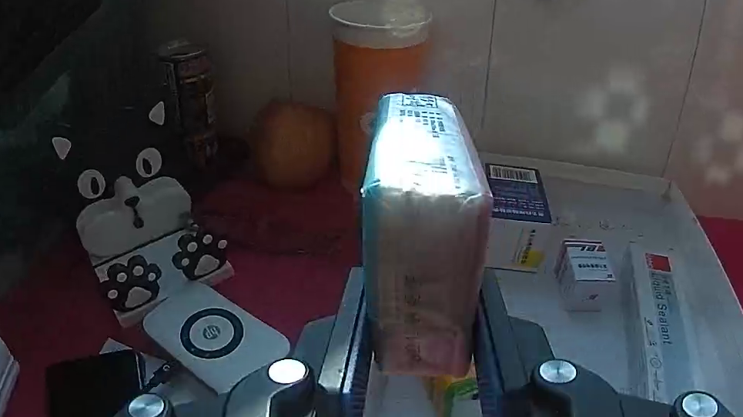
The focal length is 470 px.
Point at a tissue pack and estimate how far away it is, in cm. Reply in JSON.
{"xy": [425, 194], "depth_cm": 8.7}
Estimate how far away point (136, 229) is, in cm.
32.0
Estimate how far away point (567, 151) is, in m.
0.453
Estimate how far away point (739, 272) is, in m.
0.370
